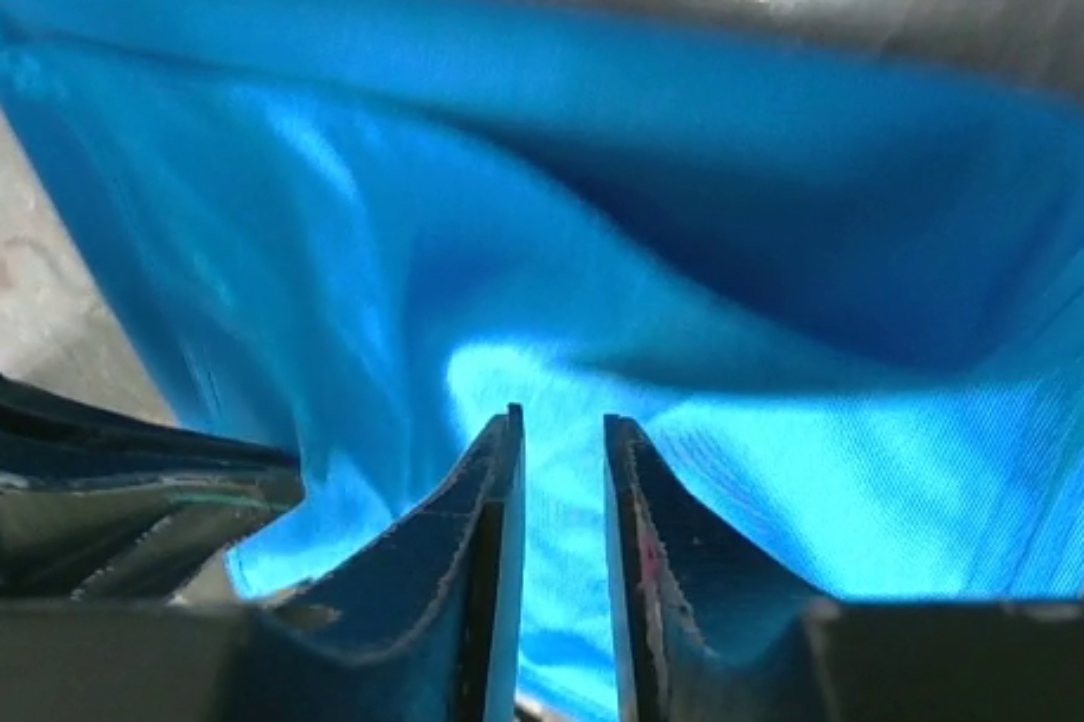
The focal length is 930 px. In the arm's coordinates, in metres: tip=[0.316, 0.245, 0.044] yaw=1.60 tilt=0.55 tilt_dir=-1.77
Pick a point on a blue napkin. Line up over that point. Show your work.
Blue napkin: at (893, 299)
Spot straight below the gripper: (644, 330)
Offset right in the image ≈ 0.040 m
Offset up in the image ≈ 0.024 m
Image right, in the arm's axes = (cos(yaw), sin(yaw)) = (cos(1.60), sin(1.60)) = (-0.029, 1.000)
Image up, in the arm's axes = (-sin(yaw), cos(yaw)) = (-1.000, -0.029)
Move = offset right × image right + offset up × image up = 0.040 × (-0.029, 1.000) + 0.024 × (-1.000, -0.029) = (-0.025, 0.039) m
Target = tip + move = (0.316, 0.245) + (-0.025, 0.039) = (0.291, 0.284) m
Length of the move = √((-0.025)² + 0.039²) = 0.046 m
Lined up before moving (within 0.02 m)? 0.046 ≥ 0.02, so no
